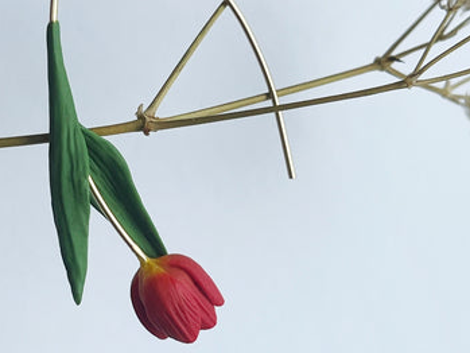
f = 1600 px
The flower stem at pixel [116, 222] is approximately 0.1cm in width.
The physical width of the green leaf at pixel [66, 167] comes out to 0.4cm.
The picture puts the red tulip flower at pixel [175, 298] at a depth of 18.8cm.
Physically, the flower stem at pixel [116, 222] is about 1.2cm in length.
The real-world width of the red tulip flower at pixel [175, 298] is close to 1.0cm.
Tip to tip, the green leaf at pixel [66, 167] measures about 3.2cm.
